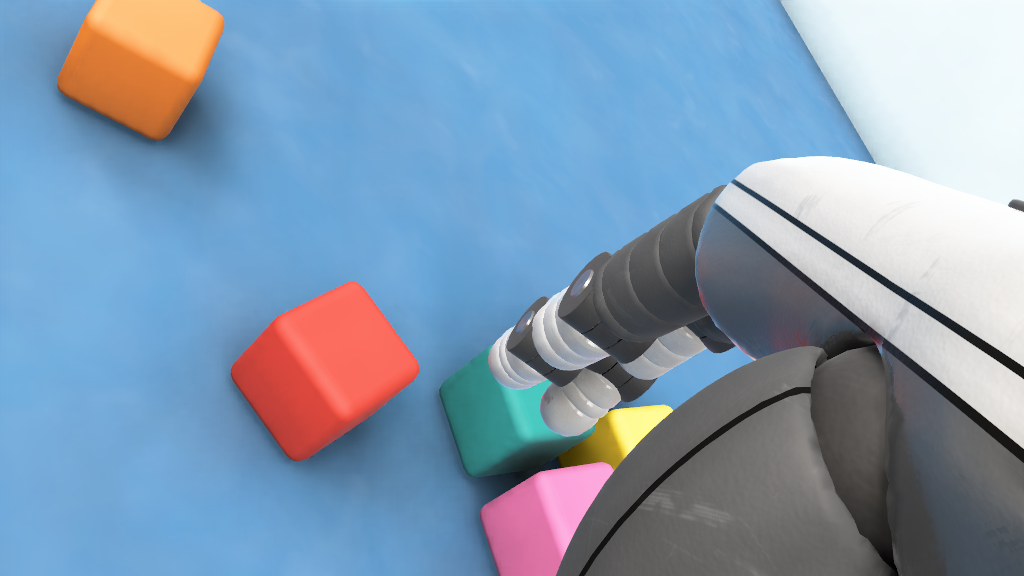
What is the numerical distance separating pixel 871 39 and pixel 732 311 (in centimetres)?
82.3

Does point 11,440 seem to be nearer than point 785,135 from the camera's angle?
Yes

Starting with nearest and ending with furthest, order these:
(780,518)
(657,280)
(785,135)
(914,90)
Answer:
(780,518) → (657,280) → (785,135) → (914,90)

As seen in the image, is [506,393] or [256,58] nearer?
[506,393]

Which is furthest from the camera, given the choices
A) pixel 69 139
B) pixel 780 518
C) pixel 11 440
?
pixel 69 139

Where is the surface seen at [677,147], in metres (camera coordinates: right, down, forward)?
(0.108, -0.092, 0.600)

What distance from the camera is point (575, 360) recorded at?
0.185 metres

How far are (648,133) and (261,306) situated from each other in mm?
330

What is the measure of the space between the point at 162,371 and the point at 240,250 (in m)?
0.061

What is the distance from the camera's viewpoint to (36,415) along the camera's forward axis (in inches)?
10.19

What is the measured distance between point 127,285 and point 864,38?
748mm

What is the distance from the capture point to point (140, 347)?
289mm

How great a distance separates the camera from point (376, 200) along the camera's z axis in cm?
39.3

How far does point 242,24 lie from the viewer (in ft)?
1.305

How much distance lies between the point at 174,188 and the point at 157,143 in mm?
20

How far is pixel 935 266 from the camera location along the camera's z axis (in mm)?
83

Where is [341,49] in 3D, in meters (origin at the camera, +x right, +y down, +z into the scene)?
(-0.080, -0.112, 0.432)

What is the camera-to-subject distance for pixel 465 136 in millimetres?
458

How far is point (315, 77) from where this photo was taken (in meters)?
0.410

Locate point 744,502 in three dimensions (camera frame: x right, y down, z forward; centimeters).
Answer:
(2.1, 1.9, 8.1)

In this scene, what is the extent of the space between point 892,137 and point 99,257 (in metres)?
0.724

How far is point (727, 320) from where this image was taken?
0.117m

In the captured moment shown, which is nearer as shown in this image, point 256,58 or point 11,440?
point 11,440
